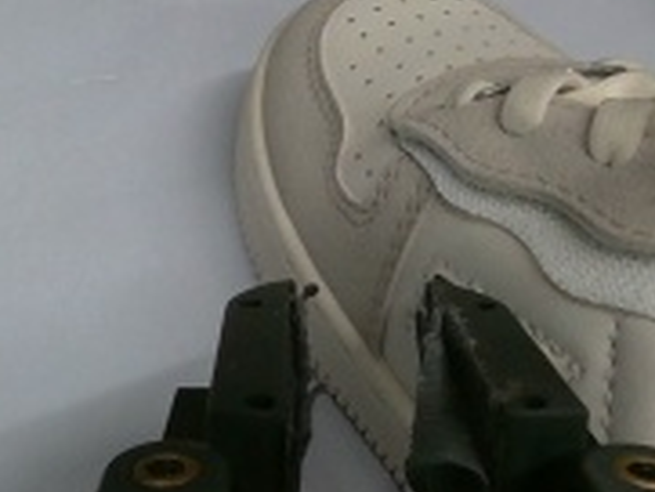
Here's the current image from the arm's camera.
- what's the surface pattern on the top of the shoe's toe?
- It has small perforated holes spread across it.
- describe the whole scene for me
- A cream and beige sneaker sits on a plain pale surface, with its toe toward the upper left and part of it cut off at the right. Two black gripper jaws come in from the bottom, open around the edge of the shoe.
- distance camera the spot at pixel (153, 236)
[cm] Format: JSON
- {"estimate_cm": 15.7}
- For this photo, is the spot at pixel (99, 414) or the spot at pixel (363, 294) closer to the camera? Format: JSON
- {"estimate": "spot at pixel (363, 294)"}
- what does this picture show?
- A close wrist-camera view of a light-colored lace-up shoe with a black two-jaw gripper at its side edge.
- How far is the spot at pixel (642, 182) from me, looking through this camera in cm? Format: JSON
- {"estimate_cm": 10.5}
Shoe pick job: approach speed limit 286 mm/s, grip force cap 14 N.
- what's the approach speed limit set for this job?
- The approach speed limit is 286 mm/s.
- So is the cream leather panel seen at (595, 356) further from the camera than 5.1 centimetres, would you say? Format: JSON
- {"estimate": true}
